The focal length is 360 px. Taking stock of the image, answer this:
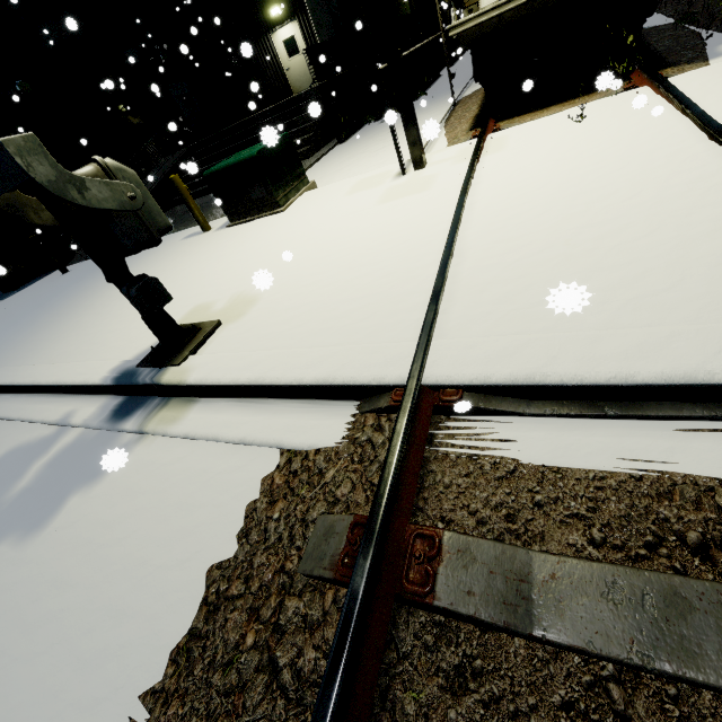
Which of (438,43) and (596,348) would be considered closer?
(596,348)

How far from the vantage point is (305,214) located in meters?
6.00

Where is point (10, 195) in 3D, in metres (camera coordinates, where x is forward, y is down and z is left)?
(2.89, -1.32, 2.81)

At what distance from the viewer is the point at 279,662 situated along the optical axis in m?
1.51

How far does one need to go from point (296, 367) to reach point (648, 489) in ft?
6.97

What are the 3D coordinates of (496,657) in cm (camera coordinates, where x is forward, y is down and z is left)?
(130, 107, -49)

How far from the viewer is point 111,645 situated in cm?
193

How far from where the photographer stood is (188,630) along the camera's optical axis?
1840 millimetres

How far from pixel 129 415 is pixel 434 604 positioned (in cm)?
335

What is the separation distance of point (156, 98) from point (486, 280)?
2101cm

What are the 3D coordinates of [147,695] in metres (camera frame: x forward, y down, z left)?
(1.69, 1.57, 1.00)

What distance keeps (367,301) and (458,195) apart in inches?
81.1

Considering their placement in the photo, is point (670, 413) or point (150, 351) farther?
point (150, 351)

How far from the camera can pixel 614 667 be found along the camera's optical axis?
118 centimetres

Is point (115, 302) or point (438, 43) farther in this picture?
point (438, 43)

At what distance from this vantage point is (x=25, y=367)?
516cm

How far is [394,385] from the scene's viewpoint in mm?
2287

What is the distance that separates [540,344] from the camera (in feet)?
6.57

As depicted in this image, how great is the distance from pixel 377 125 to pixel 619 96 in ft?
27.7

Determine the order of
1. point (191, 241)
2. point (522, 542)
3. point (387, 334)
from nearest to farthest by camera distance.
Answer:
point (522, 542)
point (387, 334)
point (191, 241)

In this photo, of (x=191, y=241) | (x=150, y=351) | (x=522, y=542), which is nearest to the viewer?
(x=522, y=542)

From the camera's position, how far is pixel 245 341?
3.39 metres

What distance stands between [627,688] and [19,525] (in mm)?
4125
